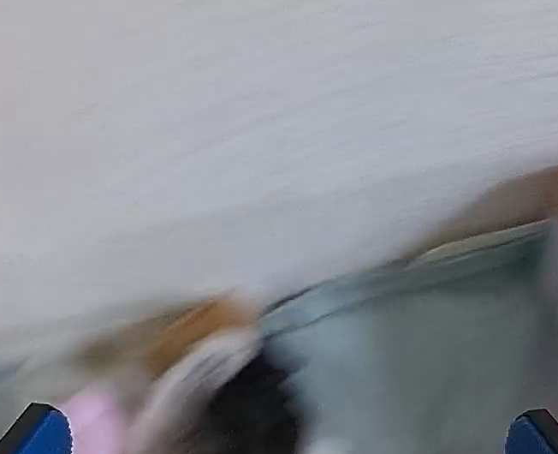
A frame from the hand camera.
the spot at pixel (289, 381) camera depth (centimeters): 31.1
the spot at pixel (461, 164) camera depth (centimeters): 29.7
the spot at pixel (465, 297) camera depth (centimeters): 34.7
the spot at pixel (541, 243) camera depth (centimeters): 34.7
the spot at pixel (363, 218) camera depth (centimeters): 31.5
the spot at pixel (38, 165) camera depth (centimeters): 23.9
